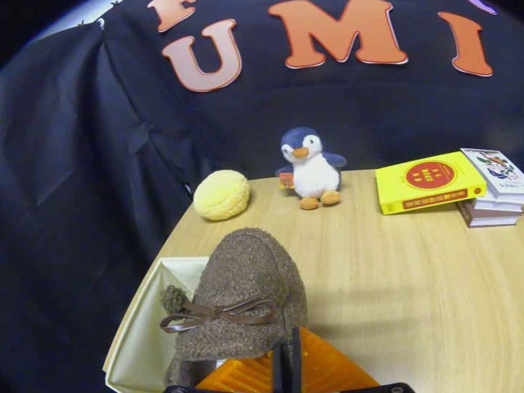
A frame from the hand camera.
| object width the yellow round plush | 149 millimetres |
| camera-to-yellow round plush distance | 596 millimetres |
| distance between the penguin soft toy at pixel (316, 163) and the yellow book at pixel (436, 180) | 297 millimetres |
